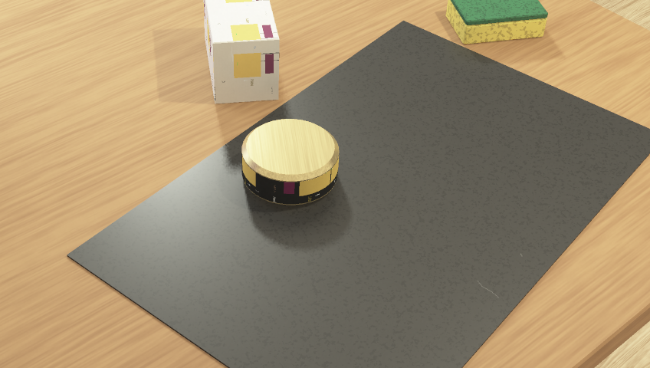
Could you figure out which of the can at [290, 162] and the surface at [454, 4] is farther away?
surface at [454, 4]

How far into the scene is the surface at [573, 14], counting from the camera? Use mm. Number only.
1129

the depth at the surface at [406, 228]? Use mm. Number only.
849

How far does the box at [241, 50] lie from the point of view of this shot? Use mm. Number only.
936

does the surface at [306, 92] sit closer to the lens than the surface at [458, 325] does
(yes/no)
No

